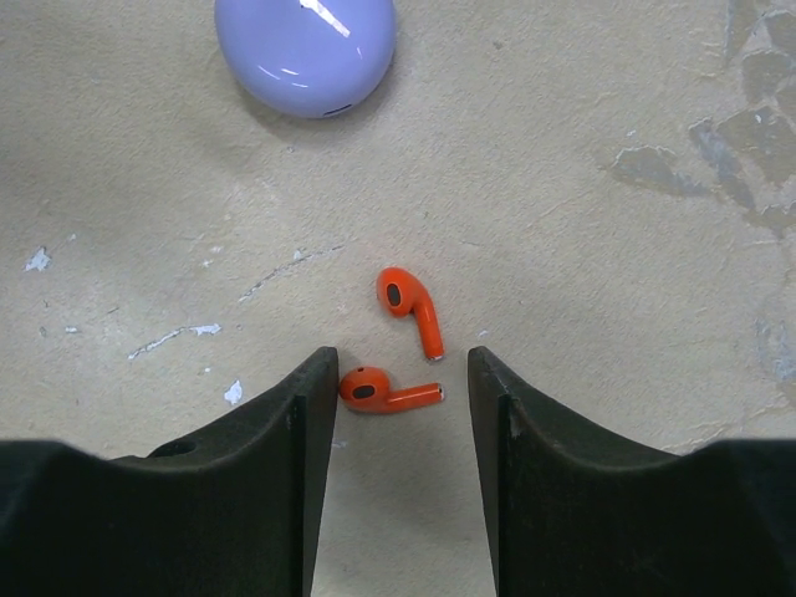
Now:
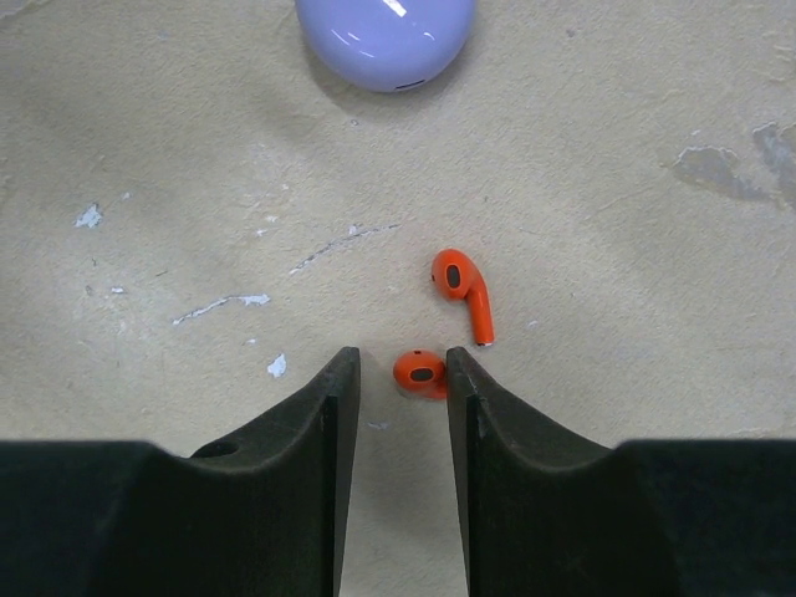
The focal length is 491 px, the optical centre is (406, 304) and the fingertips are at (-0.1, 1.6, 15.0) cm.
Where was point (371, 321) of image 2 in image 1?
[322, 342]
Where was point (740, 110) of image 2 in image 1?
[674, 108]
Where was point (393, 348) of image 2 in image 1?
[347, 367]
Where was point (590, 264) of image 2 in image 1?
[535, 270]
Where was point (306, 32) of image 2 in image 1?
[232, 68]
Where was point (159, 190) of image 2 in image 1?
[105, 230]
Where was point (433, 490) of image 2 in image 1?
[398, 504]
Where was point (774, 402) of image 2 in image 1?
[732, 394]
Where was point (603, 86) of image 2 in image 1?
[535, 94]
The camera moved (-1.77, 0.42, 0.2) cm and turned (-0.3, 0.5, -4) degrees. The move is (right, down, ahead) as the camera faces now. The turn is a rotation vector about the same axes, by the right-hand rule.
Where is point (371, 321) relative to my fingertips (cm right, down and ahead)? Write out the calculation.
In image 1: (322, 342)
Lens distortion: small
Without the rotation = (322, 342) rotated by (0.3, -0.5, 4) degrees = (315, 333)
Disparity in x = 315 - 371 = -56 px
Pixels from centre = 315 - 406 = -91 px
Depth = (focal length × move right - pixels from centre × move ahead) / disparity = (491 × (-1.77) - (-91) × 0.2) / (-56) = (-869.07 - (-18.2)) / (-56) = -850.87 / (-56) = 15.2 cm
Right of the camera = (x - centre x) × depth / focal length = (371 - 406) × 15.2 / 491 = -1.1 cm
Down from the camera = (y - centre y) × depth / focal length = (321 - 304) × 15.2 / 491 = 0.5 cm
Offset = (right, down, depth) - fingertips = (-1.1, 0.5, 15.2) - (-0.1, 1.6, 15.0) = (-1.0, -1.1, 0.2) cm
Would closing now pinch that exact spot? maybe
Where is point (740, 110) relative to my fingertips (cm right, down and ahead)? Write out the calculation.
In image 1: (674, 108)
Lens distortion: small
Without the rotation = (674, 108) rotated by (0.3, -0.5, 4) degrees = (682, 125)
Disparity in x = 682 - 740 = -58 px
Pixels from centre = 682 - 406 = 276 px
Depth = (focal length × move right - pixels from centre × move ahead) / disparity = (491 × (-1.77) - 276 × 0.2) / (-58) = (-869.07 - 55.2) / (-58) = -924.27 / (-58) = 15.9 cm
Right of the camera ≈ 11.0 cm
Down from the camera ≈ -6.4 cm
Offset = (right, down, depth) - fingertips = (11.0, -6.4, 15.9) - (-0.1, 1.6, 15.0) = (11.1, -8.0, 0.9) cm
Would closing now pinch that exact spot? no
